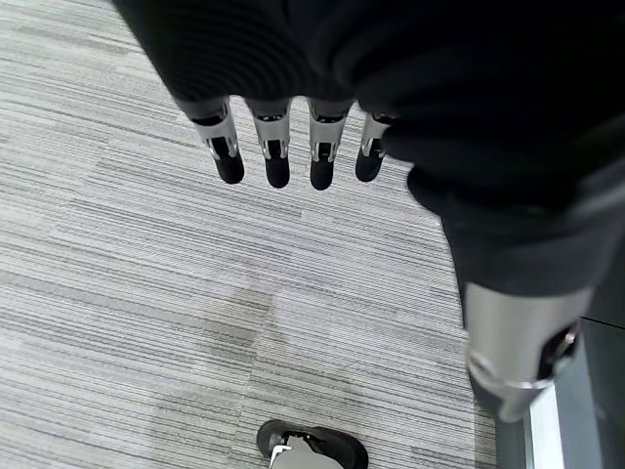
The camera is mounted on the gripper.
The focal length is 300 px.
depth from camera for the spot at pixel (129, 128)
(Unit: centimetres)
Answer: 73.1
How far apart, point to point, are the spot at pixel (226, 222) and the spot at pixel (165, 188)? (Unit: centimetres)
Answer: 15.8
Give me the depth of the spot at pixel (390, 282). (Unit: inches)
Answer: 25.6
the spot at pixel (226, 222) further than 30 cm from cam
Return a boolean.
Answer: True
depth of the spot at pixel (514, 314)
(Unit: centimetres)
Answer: 7.3
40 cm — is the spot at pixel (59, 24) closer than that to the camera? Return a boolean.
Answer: False
